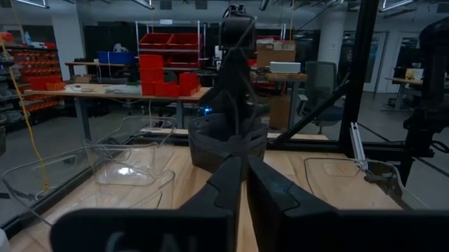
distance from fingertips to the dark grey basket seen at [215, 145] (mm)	449
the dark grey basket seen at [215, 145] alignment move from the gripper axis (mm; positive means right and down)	(-37, 176)
